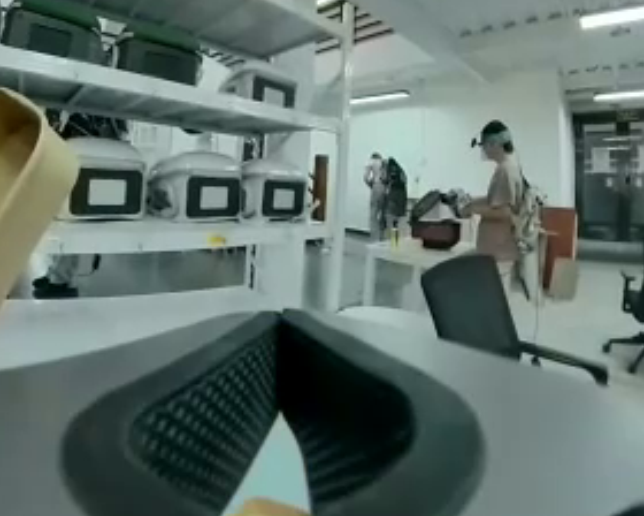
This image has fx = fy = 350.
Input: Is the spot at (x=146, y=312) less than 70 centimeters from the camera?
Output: no
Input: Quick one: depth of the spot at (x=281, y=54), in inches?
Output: Estimated at 60.4 inches.
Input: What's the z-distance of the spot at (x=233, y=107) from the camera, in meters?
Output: Depth: 0.943 meters.
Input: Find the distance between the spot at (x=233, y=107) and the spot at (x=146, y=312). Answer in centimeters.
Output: roughly 88.2 centimeters
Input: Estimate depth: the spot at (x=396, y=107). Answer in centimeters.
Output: Depth: 488.4 centimeters.
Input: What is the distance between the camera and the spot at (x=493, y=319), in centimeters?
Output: That's 116.1 centimeters.
